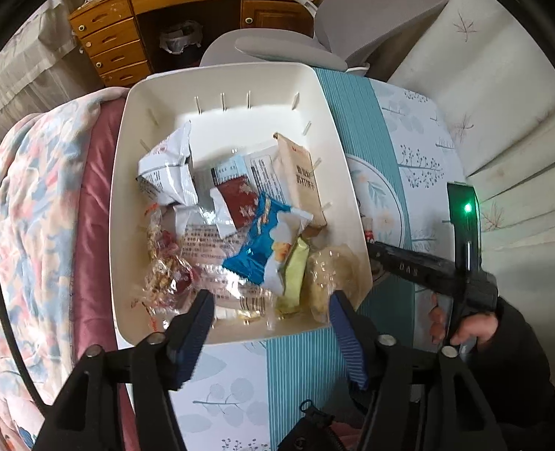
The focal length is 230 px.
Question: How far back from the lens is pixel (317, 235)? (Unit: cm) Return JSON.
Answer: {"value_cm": 27.3}

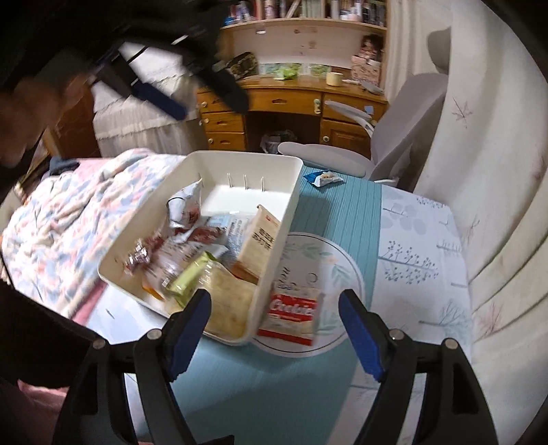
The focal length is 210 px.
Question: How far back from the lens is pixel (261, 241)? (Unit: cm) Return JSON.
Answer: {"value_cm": 30.7}

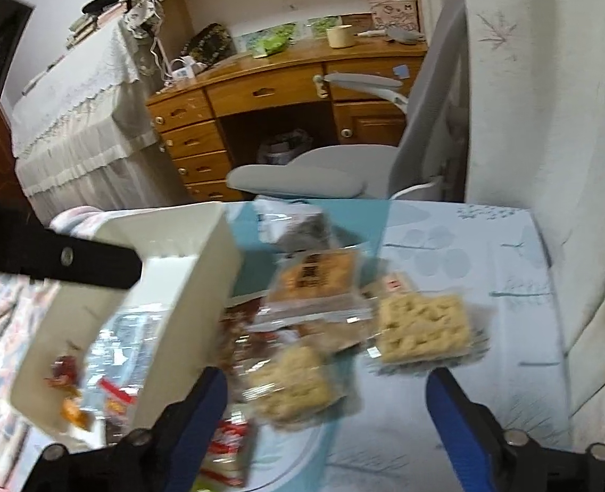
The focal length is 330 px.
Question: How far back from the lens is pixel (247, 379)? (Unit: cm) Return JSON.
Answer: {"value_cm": 27.6}

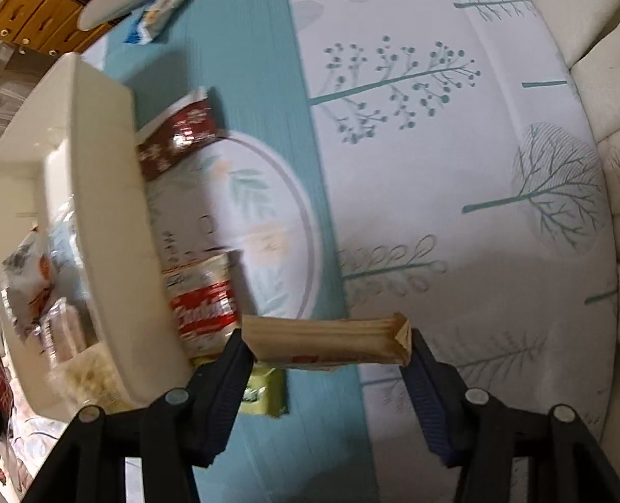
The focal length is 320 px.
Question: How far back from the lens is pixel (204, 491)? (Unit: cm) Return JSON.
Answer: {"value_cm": 26.9}

